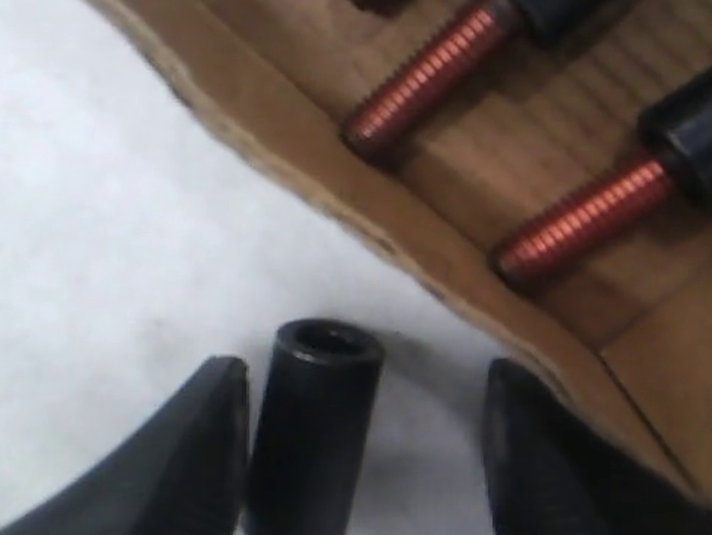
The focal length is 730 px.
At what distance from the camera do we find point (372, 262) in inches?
4.95

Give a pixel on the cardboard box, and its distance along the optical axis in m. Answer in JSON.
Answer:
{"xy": [344, 217], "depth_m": 0.090}

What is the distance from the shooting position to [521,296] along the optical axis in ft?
0.38

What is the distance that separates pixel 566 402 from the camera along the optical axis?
0.323 feet

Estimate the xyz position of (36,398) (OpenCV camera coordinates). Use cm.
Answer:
(-5.8, 2.3, 13.7)

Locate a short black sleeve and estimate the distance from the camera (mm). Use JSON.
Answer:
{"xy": [309, 435], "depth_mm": 116}

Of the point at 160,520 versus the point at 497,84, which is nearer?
the point at 160,520

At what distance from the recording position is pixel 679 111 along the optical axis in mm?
102

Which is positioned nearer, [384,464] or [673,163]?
[673,163]

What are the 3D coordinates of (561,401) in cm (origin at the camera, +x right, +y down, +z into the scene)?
(2.8, 1.8, 9.9)

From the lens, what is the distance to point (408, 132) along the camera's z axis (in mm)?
116

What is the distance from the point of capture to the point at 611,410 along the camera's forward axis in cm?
10.2

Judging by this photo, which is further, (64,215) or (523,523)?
(64,215)

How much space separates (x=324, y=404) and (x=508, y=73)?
0.195 feet

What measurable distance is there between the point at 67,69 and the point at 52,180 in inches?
0.75

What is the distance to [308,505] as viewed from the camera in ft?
0.39

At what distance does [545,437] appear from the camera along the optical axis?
93mm

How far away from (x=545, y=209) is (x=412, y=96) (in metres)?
0.03

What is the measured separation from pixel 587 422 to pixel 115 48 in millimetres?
93
